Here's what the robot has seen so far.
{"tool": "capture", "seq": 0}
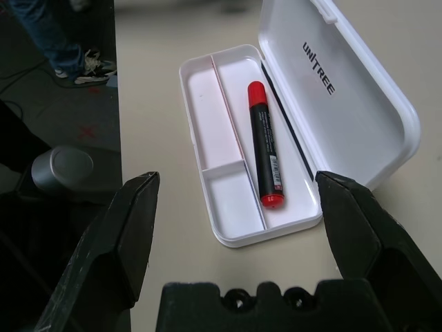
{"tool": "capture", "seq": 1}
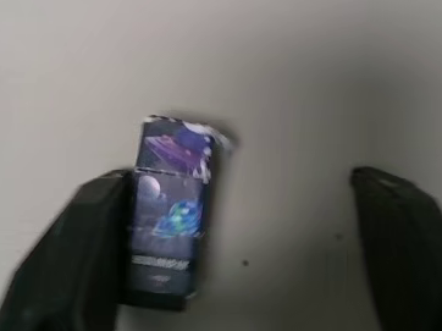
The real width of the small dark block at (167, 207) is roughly 0.7 inches.
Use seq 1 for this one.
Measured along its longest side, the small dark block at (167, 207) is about 1.7 inches.
